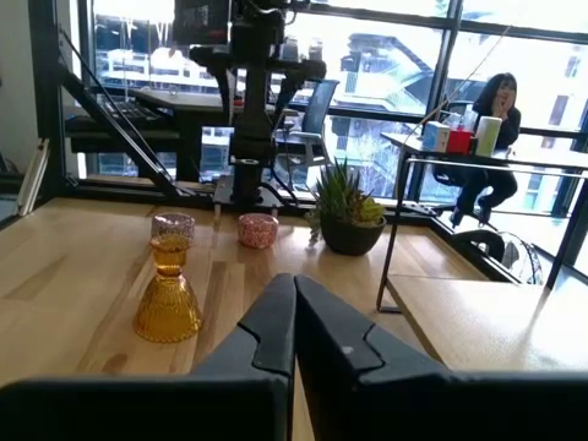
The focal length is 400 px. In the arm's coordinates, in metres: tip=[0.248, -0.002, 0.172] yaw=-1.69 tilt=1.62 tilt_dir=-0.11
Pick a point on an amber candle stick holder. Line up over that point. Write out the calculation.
Amber candle stick holder: at (168, 320)
Where the gripper would land: below the image
Gap right in the image ≈ -0.085 m
Gap up in the image ≈ 0.238 m
Image right, in the arm's axes = (cos(yaw), sin(yaw)) = (cos(-1.69), sin(-1.69)) = (-0.119, -0.993)
Image up, in the arm's axes = (-sin(yaw), cos(yaw)) = (0.993, -0.119)
Move = gap right × image right + gap up × image up = -0.085 × (-0.119, -0.993) + 0.238 × (0.993, -0.119) = (0.246, 0.056) m
New position = tip + move = (0.248, -0.002) + (0.246, 0.056) = (0.494, 0.054) m
Distance to move = √(0.246² + 0.056²) = 0.252 m
Lined up before the move (within 0.02 m)? 0.252 ≥ 0.02, so no
